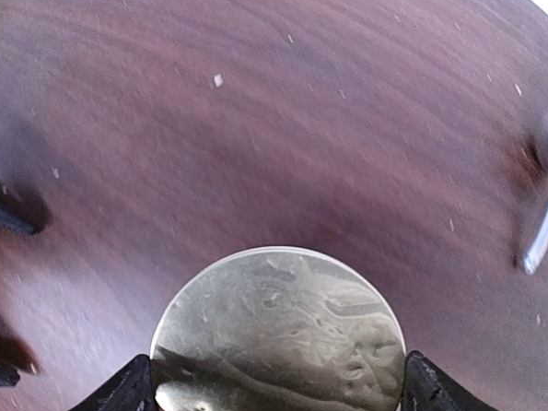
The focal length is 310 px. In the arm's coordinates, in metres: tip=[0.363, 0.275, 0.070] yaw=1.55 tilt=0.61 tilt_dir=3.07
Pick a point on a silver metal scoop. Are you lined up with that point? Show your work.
Silver metal scoop: at (531, 259)
Where the gripper would land if it went straight down: (278, 374)
Gap right in the picture ~ 0.162 m
Gap up in the picture ~ 0.030 m
Picture right, in the arm's axes = (cos(yaw), sin(yaw)) = (cos(1.55), sin(1.55)) = (0.021, 1.000)
Picture up, in the arm's axes = (-sin(yaw), cos(yaw)) = (-1.000, 0.021)
Move = gap right * picture right + gap up * picture up = 0.162 * (0.021, 1.000) + 0.030 * (-1.000, 0.021) = (-0.027, 0.163) m
Goal = tip + move = (0.363, 0.275) + (-0.027, 0.163) = (0.336, 0.438) m
Distance to move = sqrt((-0.027)**2 + 0.163**2) = 0.165 m
Lined up (within 0.02 m)? 0.165 >= 0.02, so no
